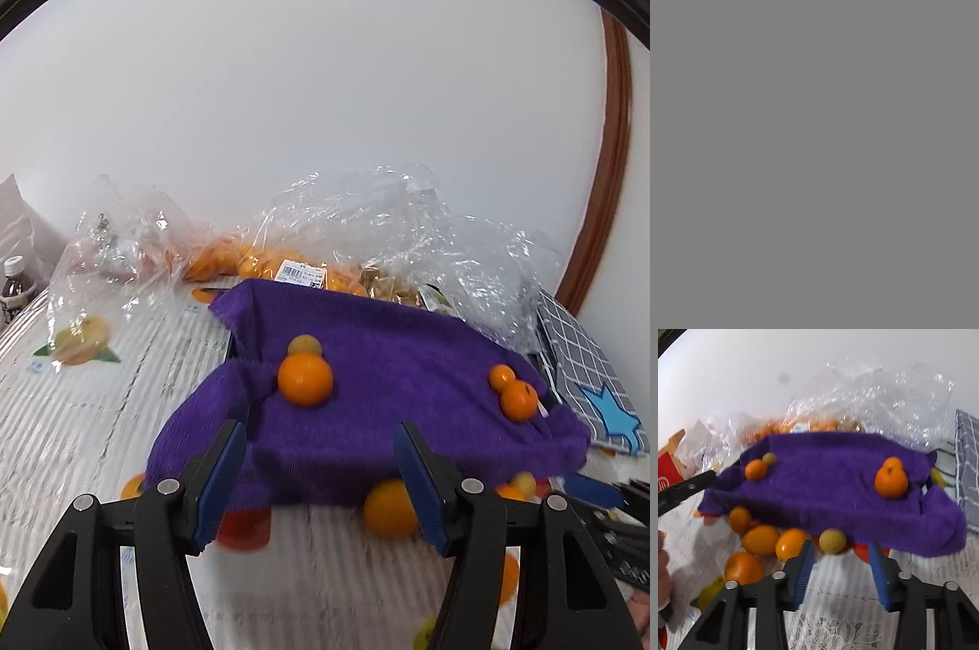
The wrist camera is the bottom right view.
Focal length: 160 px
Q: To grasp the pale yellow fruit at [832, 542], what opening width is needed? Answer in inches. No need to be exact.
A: 1
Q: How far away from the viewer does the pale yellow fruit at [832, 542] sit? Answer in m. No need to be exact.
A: 0.15
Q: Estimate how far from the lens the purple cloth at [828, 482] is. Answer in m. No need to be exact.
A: 0.23
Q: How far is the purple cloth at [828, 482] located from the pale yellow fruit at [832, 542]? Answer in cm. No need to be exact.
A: 11
